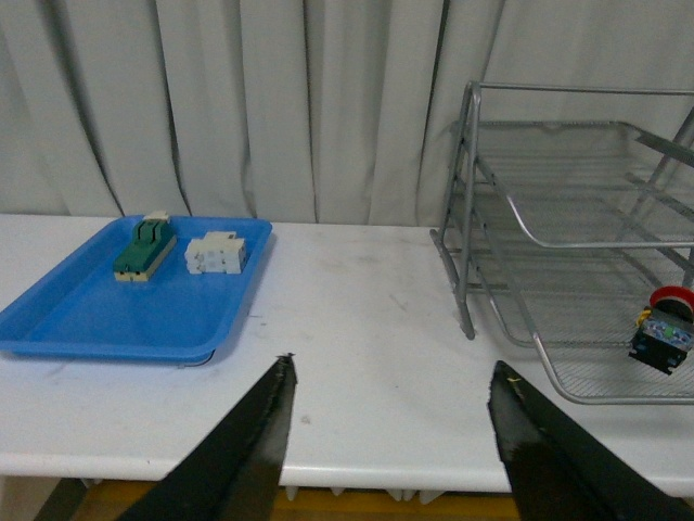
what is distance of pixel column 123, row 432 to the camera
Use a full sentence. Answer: The camera is separated from pixel column 123, row 432 by 39.1 cm.
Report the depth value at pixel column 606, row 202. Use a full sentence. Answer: Along the camera's viewing axis, pixel column 606, row 202 is 68.7 cm out.
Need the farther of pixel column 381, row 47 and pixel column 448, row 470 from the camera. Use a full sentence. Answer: When pixel column 381, row 47 and pixel column 448, row 470 are compared by camera distance, the farther is pixel column 381, row 47.
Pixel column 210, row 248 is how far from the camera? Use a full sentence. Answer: The photo places pixel column 210, row 248 at a depth of 61.8 cm.
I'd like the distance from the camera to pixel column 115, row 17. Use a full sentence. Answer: Pixel column 115, row 17 lies at roughly 58.5 cm from the camera.
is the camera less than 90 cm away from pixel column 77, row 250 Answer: Yes.
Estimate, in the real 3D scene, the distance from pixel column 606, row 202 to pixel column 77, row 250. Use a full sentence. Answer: The segment joining pixel column 606, row 202 and pixel column 77, row 250 has a length of 81.2 cm.
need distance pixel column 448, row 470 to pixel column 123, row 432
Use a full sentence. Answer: The distance from pixel column 448, row 470 to pixel column 123, row 432 is 29.3 cm.
